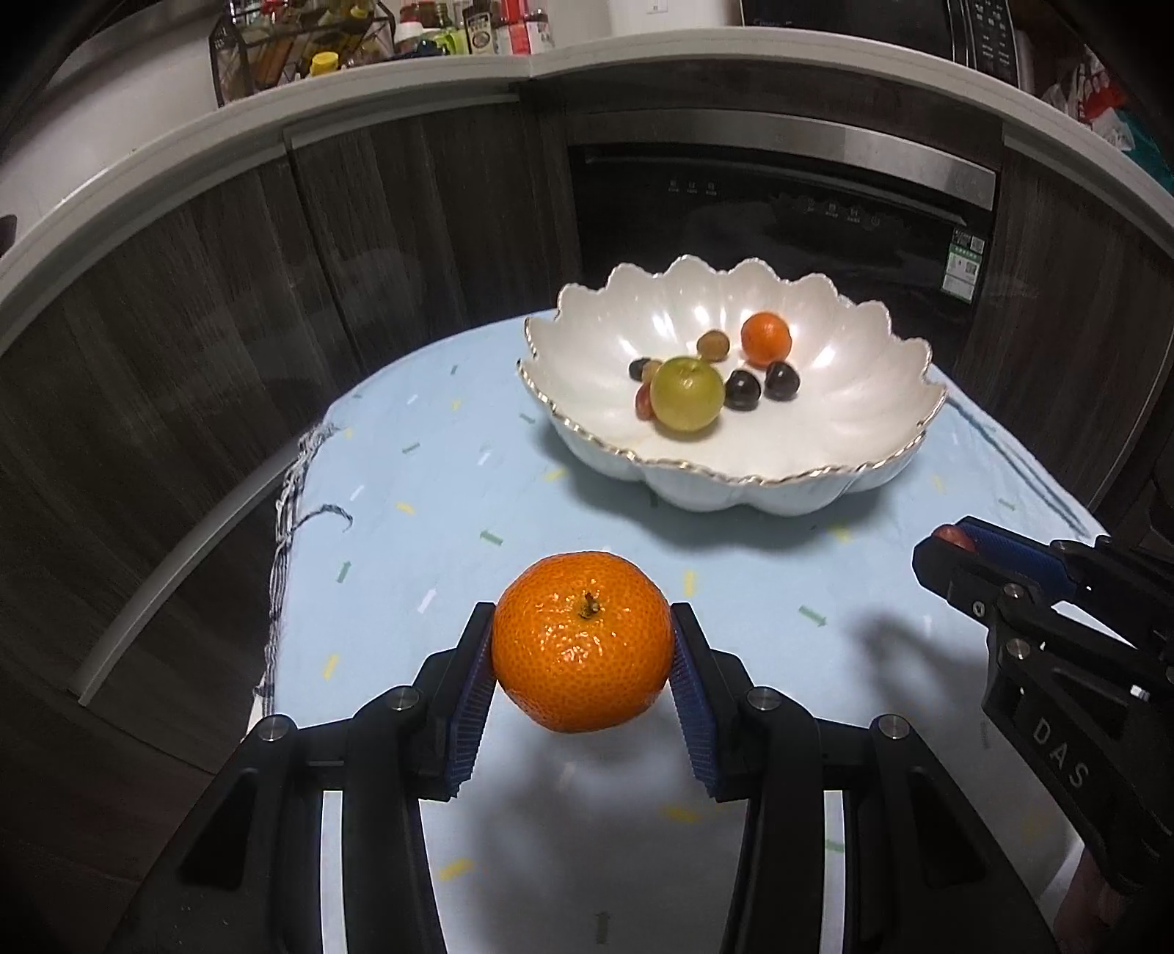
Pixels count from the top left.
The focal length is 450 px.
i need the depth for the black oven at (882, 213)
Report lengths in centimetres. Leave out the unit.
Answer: 35.0
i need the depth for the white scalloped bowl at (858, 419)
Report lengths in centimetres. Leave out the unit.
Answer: 27.0
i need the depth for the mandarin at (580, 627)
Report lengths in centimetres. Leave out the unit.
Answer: 9.3
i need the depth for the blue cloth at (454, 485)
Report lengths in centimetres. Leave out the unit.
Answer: 28.9
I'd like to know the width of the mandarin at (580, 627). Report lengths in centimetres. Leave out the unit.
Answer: 4.3
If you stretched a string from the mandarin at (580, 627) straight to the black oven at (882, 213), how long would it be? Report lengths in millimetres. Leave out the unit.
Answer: 564
